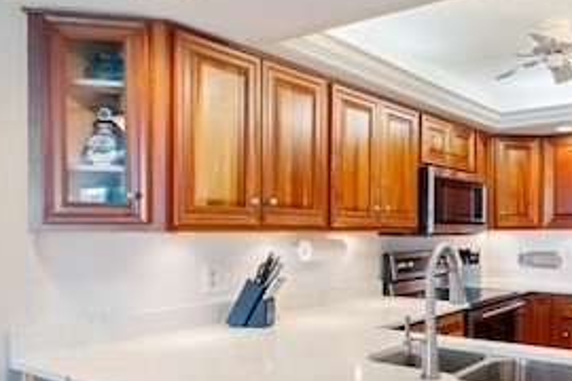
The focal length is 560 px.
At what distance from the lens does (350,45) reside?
273 centimetres

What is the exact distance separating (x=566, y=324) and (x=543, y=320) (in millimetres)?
180

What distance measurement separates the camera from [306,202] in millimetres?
2666

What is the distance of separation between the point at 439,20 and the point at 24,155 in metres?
1.80

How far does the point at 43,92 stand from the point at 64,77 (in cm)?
9

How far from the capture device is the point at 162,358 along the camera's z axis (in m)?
2.03

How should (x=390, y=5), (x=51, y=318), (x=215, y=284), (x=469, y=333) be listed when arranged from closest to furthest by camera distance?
(x=390, y=5)
(x=51, y=318)
(x=215, y=284)
(x=469, y=333)

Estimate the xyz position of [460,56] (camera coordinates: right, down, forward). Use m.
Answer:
(1.02, -0.77, 3.12)

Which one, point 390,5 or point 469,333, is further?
point 469,333

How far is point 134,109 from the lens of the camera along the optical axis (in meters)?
2.20

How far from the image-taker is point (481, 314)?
130 inches

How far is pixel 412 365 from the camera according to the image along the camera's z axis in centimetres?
200

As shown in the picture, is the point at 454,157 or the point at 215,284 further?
the point at 454,157

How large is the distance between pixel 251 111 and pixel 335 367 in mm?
1175

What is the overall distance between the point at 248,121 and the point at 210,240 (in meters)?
0.61

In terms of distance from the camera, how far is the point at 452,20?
263 cm

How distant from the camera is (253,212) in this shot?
7.98 ft

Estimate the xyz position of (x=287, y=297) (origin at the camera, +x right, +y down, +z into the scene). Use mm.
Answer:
(32, 577, 3024)

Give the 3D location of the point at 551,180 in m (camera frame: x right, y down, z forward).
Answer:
(2.01, -0.08, 3.89)

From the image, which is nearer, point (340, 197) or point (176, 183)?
point (176, 183)

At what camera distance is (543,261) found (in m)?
4.13

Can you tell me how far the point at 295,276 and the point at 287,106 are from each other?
0.96 m

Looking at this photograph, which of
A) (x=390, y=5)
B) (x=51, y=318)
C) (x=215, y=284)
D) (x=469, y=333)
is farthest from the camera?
(x=469, y=333)
